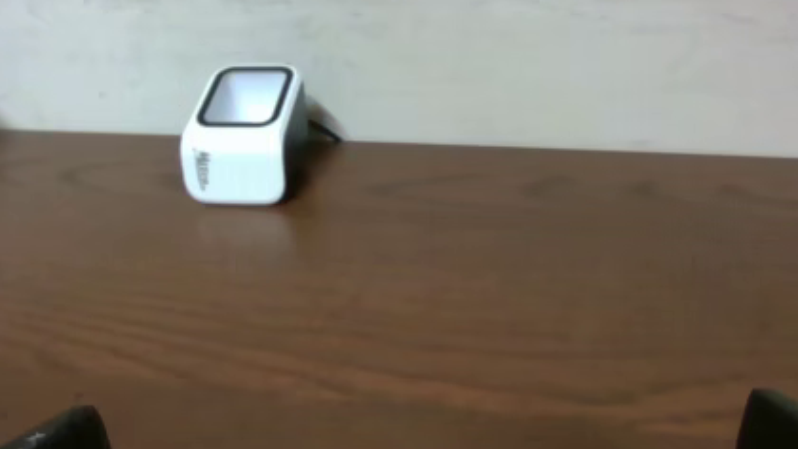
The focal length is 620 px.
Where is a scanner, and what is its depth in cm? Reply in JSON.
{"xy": [247, 136], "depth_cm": 49.1}
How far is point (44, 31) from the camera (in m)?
0.62
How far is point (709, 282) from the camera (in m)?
0.40
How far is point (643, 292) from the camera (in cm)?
39.4
